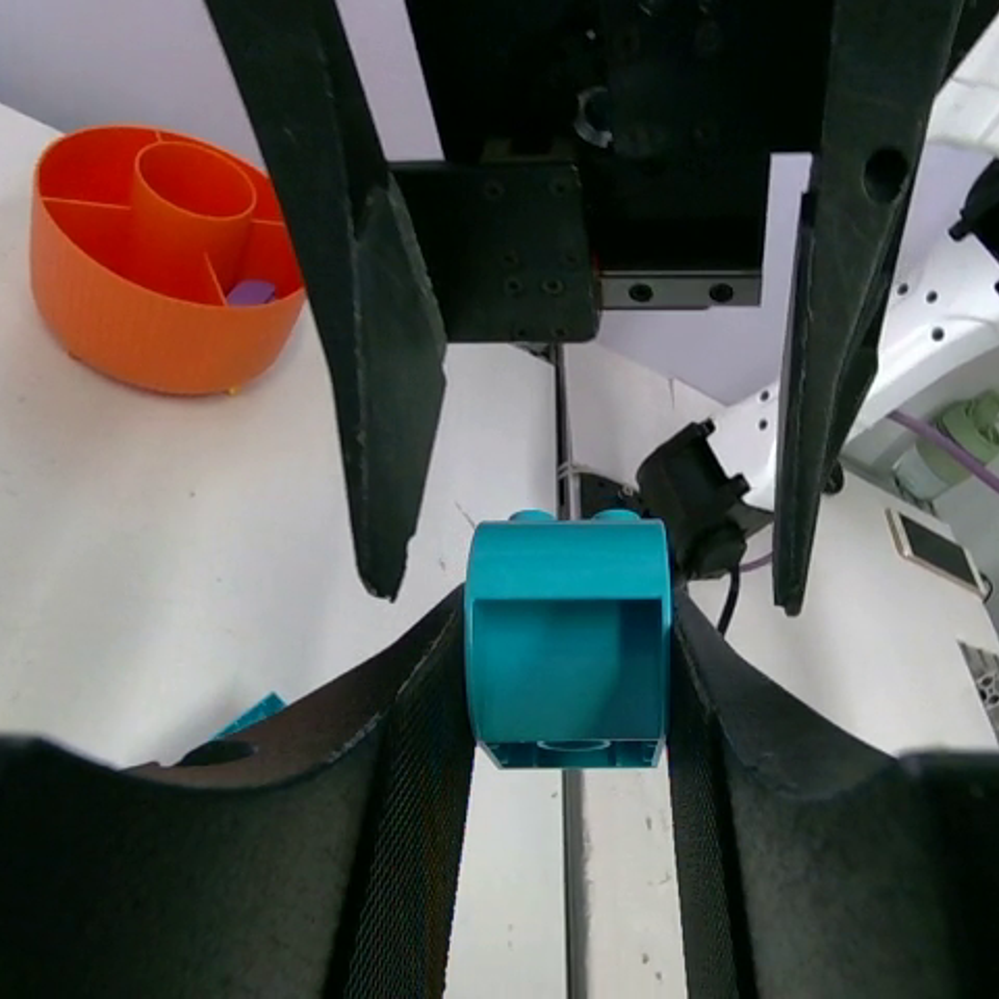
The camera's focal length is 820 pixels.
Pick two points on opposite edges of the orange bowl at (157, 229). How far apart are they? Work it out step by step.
Actual span ≈ 15.8 cm
Edges: (161, 391), (174, 133)
Apparent span = √((174 - 161)² + (391 - 133)²) = 258 px
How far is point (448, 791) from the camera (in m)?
0.110
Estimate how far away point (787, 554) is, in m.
0.149
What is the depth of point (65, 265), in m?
0.420
